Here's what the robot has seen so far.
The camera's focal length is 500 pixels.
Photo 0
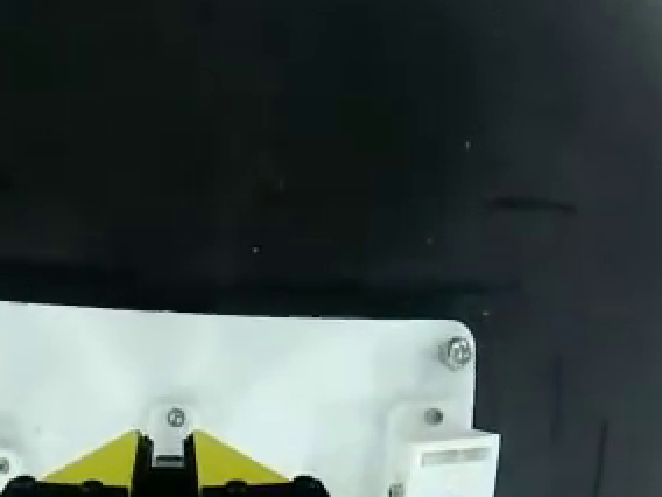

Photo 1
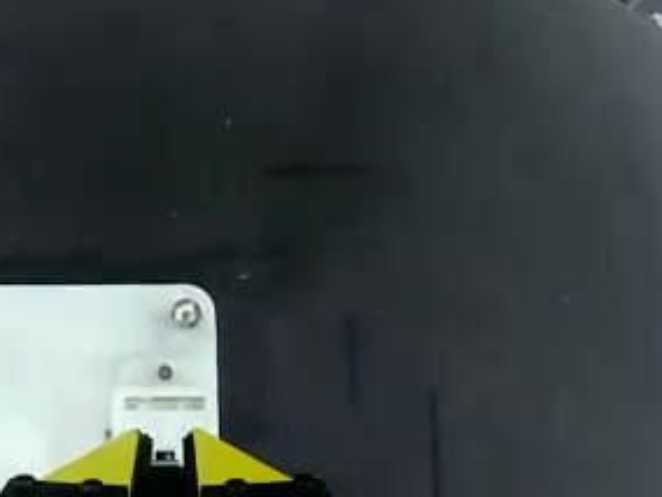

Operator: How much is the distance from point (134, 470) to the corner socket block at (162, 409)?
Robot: 0.044 m
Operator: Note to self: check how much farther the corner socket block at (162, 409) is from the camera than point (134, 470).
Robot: 0.043 m
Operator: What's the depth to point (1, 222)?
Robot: 0.145 m
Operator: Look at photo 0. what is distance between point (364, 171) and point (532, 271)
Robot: 0.074 m
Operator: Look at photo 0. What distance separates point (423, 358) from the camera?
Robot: 0.151 m
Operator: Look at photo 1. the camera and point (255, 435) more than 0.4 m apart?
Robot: no
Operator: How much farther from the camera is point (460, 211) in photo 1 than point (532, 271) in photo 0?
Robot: 0.027 m
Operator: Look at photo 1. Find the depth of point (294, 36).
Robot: 0.206 m
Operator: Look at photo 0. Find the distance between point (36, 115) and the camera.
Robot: 0.140 m
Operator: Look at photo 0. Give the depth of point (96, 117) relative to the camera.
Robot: 0.146 m
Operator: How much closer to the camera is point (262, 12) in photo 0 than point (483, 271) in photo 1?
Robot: 0.026 m
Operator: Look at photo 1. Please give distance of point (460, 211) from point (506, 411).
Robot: 0.082 m
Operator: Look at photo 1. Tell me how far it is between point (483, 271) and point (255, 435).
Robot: 0.110 m
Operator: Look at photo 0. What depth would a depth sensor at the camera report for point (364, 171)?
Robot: 0.165 m
